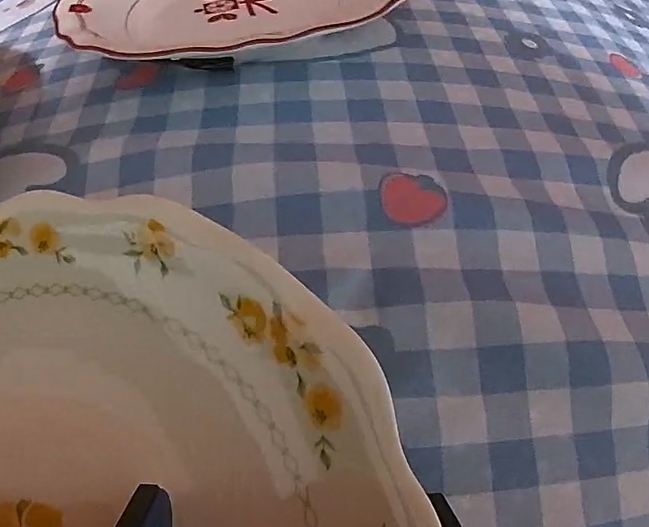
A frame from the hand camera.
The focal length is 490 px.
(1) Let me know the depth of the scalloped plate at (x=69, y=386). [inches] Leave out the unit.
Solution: 4.9
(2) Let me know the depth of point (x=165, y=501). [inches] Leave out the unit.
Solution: 4.0
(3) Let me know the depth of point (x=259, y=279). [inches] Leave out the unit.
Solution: 4.5
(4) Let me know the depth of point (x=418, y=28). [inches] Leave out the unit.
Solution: 9.4
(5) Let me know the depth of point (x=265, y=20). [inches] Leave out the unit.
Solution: 8.9
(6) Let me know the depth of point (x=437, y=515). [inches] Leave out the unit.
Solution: 3.6
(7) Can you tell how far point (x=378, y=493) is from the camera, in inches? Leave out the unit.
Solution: 3.5
